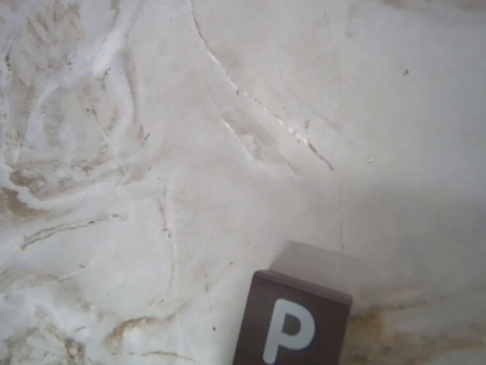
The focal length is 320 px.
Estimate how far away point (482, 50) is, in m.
0.099
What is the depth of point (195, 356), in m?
0.114
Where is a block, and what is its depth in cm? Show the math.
Location: (297, 313)
Edges: (241, 326), (341, 349)
Apparent span = √((341 − 241)² + (349 − 326)²) = 103 px
Physical span ≈ 2.9 cm
Depth = focal length × physical span ÷ apparent span = 320 × 2.9 ÷ 103 = 9.0 cm
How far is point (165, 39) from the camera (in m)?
0.135
